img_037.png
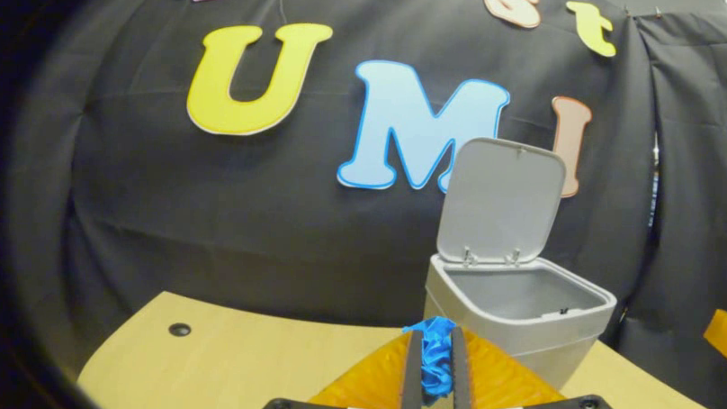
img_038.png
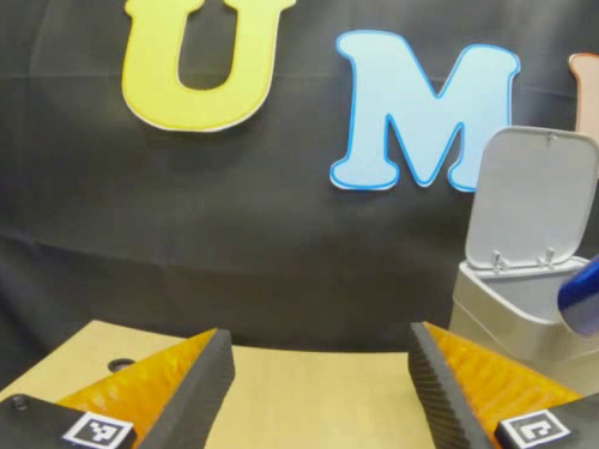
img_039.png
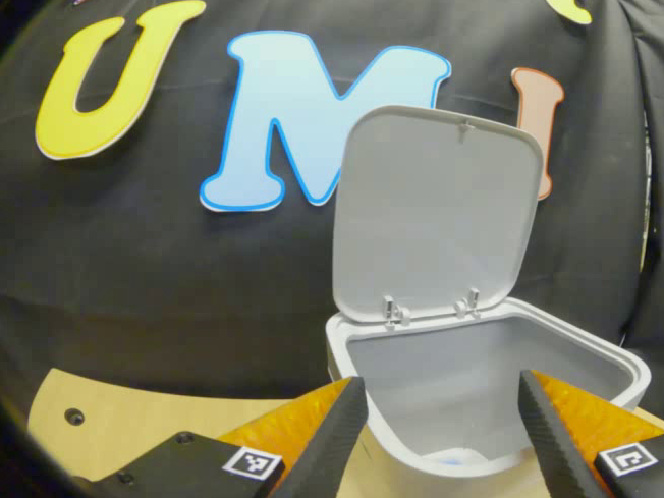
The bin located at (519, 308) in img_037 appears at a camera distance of 17.6 in.
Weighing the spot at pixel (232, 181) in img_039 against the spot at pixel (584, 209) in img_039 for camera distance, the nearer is the spot at pixel (232, 181) in img_039.
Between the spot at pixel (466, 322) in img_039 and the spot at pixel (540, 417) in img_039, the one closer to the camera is the spot at pixel (540, 417) in img_039.
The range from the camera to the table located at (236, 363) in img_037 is 17.5 in.
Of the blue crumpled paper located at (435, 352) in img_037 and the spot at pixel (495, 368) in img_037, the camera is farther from the blue crumpled paper located at (435, 352) in img_037.
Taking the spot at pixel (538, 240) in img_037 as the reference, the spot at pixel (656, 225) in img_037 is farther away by 5.0 in.
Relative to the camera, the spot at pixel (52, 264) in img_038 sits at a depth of 28.3 in.
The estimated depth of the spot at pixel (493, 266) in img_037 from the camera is 17.6 in.
